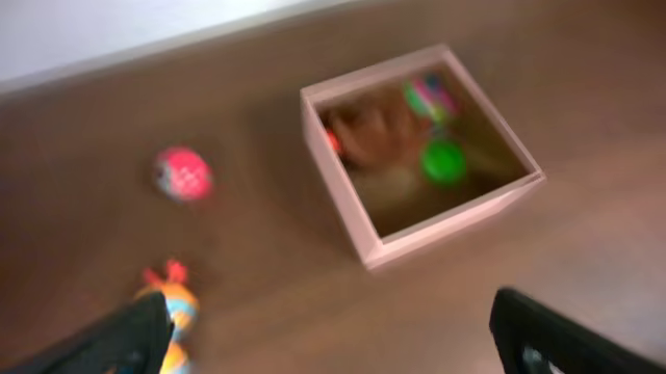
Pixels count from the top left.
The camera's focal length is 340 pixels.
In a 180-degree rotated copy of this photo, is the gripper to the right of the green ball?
Yes

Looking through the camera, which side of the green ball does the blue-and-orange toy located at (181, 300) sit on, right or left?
Left

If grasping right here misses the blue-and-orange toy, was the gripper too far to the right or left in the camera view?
Right

